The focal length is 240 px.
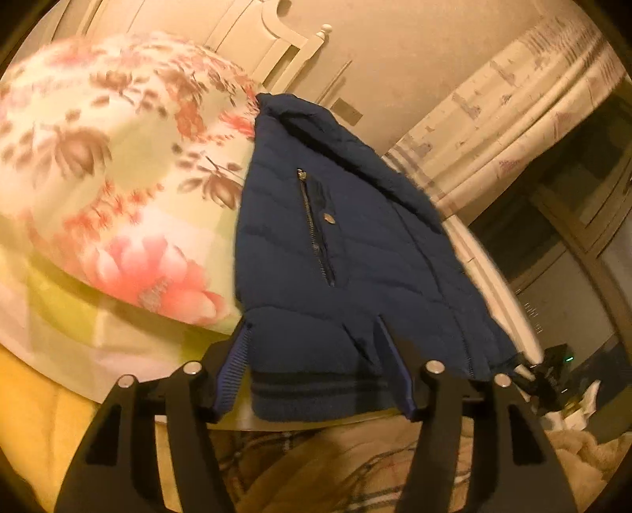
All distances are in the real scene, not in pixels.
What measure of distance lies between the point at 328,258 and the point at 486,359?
0.25m

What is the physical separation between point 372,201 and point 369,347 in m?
0.26

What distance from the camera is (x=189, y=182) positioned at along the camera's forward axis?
169mm

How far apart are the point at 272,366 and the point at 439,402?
0.07 meters

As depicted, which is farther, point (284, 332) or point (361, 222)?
point (361, 222)

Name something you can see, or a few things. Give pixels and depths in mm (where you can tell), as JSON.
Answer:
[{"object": "dark blue quilted jacket", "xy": [327, 252], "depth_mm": 189}, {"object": "floral bed sheet", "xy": [118, 189], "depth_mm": 115}, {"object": "curtain", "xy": [513, 130]}]

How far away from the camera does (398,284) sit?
0.22 meters

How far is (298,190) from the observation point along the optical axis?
233 mm

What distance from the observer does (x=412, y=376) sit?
0.238 feet

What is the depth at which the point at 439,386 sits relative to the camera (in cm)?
6.3

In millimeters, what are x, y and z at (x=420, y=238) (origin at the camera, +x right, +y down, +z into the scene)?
(175, -37, 379)

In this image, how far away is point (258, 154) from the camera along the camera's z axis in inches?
9.23

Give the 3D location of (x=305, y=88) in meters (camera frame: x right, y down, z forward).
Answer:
(-0.051, -0.899, 1.054)

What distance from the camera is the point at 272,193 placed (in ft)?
0.66

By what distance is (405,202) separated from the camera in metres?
0.45

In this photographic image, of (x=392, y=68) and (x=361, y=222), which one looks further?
(x=392, y=68)

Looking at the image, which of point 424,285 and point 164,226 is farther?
point 424,285

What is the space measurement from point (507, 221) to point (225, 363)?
1.56m
